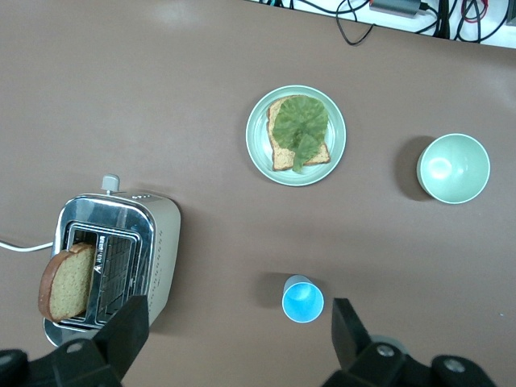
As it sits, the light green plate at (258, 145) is 1.8 centimetres tall.
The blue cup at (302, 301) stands 7.5 centimetres high.
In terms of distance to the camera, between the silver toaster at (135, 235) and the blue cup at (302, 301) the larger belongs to the blue cup.
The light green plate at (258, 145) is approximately 20.0 centimetres in width.
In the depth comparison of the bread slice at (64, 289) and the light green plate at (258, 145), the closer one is the bread slice.
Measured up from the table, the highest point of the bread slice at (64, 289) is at 23.3 centimetres.
